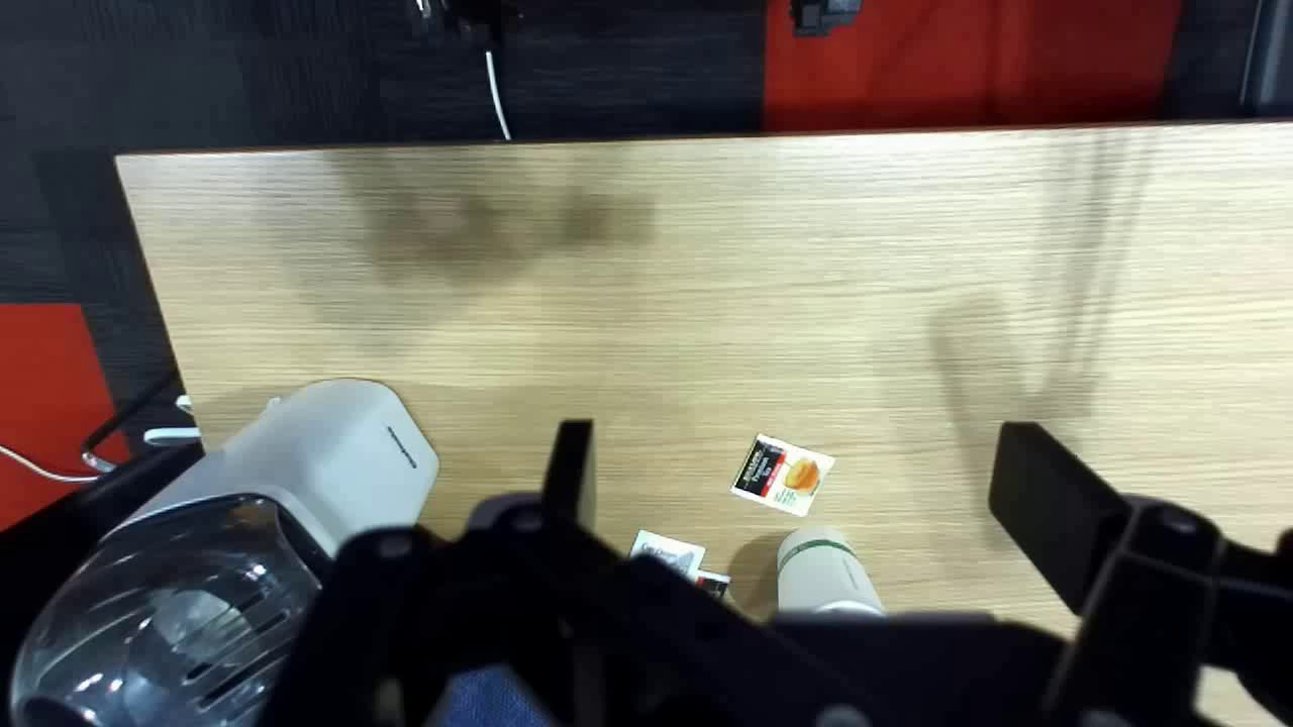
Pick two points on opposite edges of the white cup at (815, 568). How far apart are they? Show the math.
Actual size ≈ 6.4 cm
Endpoints: (778, 567), (865, 571)
Size in pixels = √((865 - 778)² + (571 - 567)²) = 87 px
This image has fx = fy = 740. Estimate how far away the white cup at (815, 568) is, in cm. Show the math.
Depth = focal length × actual size / size in pixels = 740 × 6.4 / 87 = 54.4 cm
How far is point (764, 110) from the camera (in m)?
1.23
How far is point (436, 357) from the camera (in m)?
0.55
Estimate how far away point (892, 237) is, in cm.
50.8
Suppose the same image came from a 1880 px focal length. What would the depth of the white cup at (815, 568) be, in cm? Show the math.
Depth = focal length × actual size / size in pixels = 1880 × 6.4 / 87 = 138.3 cm
